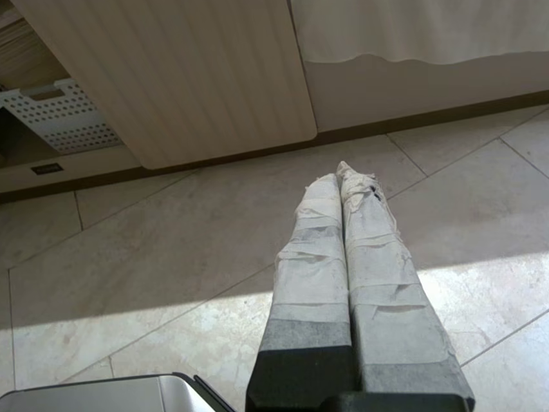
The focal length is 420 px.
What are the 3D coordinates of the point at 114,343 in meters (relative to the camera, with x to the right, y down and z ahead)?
(-0.305, 0.262, 0.806)

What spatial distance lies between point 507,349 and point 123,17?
80.6 cm

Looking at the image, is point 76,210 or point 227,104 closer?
point 227,104

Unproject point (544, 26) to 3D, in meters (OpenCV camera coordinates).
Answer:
(0.479, -0.320, 0.691)

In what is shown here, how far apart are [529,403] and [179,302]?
619mm

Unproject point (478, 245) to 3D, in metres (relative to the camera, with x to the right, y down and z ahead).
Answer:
(0.371, 0.072, 0.722)

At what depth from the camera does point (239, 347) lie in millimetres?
734

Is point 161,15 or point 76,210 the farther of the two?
point 76,210

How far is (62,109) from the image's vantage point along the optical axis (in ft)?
3.034

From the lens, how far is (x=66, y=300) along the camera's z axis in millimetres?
896

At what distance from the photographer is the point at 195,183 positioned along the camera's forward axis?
99.1cm

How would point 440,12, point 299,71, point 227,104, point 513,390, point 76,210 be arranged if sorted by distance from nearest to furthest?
point 513,390
point 440,12
point 299,71
point 227,104
point 76,210

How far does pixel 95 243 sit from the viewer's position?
967mm

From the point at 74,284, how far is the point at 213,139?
16.98 inches

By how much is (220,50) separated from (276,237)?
369 millimetres

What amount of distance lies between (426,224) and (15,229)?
971mm

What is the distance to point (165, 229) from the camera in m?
0.935

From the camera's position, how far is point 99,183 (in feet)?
3.486

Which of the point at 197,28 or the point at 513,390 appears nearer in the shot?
the point at 513,390

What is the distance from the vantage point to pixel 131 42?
2.346 ft

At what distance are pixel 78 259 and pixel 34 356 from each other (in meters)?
0.211

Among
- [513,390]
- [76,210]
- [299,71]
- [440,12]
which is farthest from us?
[76,210]

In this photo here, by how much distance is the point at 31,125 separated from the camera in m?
0.970
